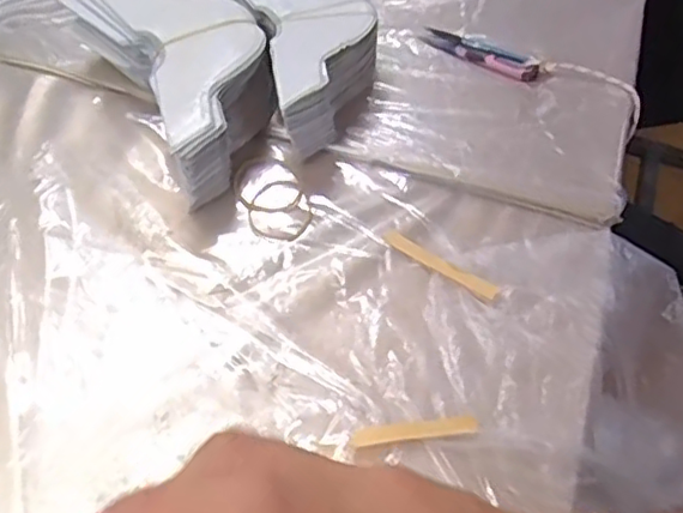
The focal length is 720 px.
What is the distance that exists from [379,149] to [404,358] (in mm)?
166

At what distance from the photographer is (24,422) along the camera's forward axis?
41.0 cm

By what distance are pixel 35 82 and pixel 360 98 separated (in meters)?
0.248

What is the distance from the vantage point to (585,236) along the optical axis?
0.492m

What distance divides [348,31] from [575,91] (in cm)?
18.7

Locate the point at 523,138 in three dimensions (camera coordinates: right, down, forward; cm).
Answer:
(13.4, -8.7, 53.1)

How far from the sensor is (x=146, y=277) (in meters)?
0.462

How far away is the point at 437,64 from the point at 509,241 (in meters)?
0.170

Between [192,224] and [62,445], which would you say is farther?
[192,224]

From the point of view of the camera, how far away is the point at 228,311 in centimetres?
45.0

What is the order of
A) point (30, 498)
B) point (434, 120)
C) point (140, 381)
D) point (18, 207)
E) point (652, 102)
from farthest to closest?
point (652, 102) > point (434, 120) > point (18, 207) > point (140, 381) > point (30, 498)

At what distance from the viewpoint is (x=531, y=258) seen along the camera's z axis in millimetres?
479

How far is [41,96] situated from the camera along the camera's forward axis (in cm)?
54.1

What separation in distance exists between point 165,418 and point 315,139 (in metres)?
0.212

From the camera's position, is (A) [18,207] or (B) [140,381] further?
(A) [18,207]

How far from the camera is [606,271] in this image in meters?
0.477

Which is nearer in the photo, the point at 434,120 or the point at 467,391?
the point at 467,391

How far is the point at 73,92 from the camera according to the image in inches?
21.62

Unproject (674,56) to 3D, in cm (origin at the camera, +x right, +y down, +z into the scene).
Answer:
(44.1, -26.5, 95.6)

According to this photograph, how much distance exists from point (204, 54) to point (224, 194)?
96mm

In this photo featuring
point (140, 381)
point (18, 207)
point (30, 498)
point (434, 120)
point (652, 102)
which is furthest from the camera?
point (652, 102)

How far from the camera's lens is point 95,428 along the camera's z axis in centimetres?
41.2

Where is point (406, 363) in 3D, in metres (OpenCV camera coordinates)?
(0.040, 0.065, 0.438)
